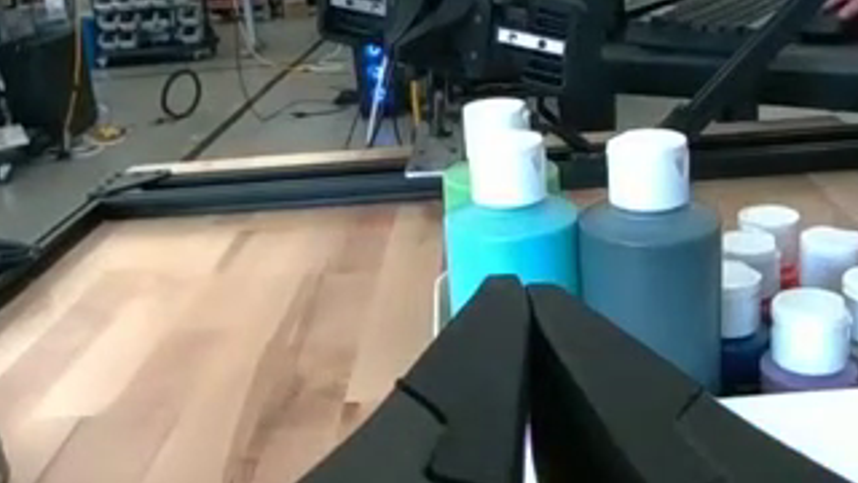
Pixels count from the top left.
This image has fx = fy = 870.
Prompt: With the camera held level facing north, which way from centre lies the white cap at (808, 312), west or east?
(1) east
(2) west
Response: 1

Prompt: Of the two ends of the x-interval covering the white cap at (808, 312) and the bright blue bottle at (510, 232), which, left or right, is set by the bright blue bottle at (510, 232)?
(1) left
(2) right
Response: 1

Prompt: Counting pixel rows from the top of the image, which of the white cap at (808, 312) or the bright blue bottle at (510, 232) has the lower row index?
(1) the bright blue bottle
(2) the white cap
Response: 1

